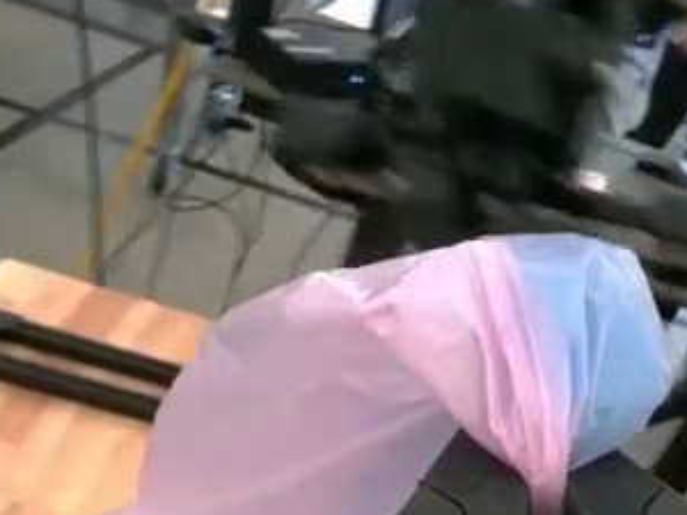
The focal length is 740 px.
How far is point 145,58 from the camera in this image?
11.868 feet

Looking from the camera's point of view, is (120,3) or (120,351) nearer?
(120,351)

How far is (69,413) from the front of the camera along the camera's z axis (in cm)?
76.8

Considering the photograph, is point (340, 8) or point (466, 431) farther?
point (340, 8)

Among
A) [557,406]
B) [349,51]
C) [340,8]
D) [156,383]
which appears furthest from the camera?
[340,8]

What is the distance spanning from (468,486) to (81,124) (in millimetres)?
3170

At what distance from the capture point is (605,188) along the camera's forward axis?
0.262m

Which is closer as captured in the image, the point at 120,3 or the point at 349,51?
the point at 349,51

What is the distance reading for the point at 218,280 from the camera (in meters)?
2.348

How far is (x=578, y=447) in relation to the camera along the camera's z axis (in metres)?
0.079

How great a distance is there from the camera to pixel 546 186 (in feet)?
0.867

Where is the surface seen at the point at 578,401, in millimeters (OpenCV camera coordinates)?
(27, 17, 82)

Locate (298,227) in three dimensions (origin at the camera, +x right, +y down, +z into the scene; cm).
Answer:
(-14.8, -10.2, 271.4)

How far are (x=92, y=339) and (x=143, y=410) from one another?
127 millimetres

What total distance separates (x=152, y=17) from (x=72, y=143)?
1.968 feet

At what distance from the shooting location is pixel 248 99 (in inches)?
40.91

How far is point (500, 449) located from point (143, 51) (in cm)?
380.3

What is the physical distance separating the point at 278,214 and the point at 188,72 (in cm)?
159.8

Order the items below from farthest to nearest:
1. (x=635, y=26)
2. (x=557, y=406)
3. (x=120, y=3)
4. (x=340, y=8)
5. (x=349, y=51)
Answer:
(x=120, y=3) > (x=340, y=8) > (x=349, y=51) > (x=635, y=26) > (x=557, y=406)

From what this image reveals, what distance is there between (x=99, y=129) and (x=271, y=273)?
100.6 centimetres

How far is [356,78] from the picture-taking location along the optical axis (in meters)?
1.014

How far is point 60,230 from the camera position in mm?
2431

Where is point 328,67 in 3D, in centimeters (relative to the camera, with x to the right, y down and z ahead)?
(-1.5, -24.5, 99.2)
